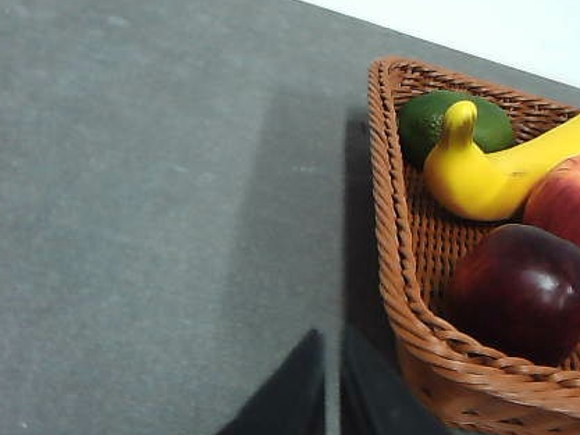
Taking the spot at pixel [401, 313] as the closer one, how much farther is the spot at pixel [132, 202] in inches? 4.3
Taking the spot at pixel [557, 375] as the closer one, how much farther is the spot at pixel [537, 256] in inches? 2.0
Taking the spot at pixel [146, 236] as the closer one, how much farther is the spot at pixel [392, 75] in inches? 4.5
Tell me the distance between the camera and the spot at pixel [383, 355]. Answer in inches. 11.5
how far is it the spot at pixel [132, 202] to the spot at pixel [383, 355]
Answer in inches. 5.9
